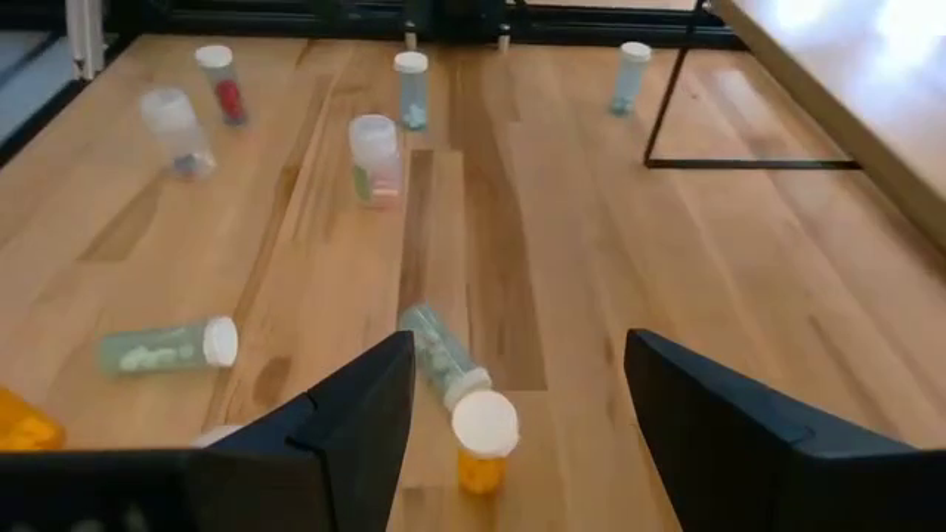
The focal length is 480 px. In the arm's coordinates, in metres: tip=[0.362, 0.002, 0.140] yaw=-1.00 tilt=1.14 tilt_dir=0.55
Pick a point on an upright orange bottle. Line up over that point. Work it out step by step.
Upright orange bottle: at (481, 441)
Spot straight below the gripper: below the image
Gap right in the image: about -0.008 m
Gap up in the image: about 0.018 m
Image right, in the arm's axes = (cos(yaw), sin(yaw)) = (cos(-1.00), sin(-1.00)) = (0.540, -0.841)
Image up, in the arm's axes = (-sin(yaw), cos(yaw)) = (0.841, 0.540)
Move = gap right * image right + gap up * image up = -0.008 * (0.540, -0.841) + 0.018 * (0.841, 0.540) = (0.011, 0.016) m
New position = tip + move = (0.362, 0.002) + (0.011, 0.016) = (0.373, 0.018) m
Length of the move = sqrt(0.011^2 + 0.016^2) = 0.019 m
Lined up before the move (within 0.02 m)? 0.019 < 0.02, so yes
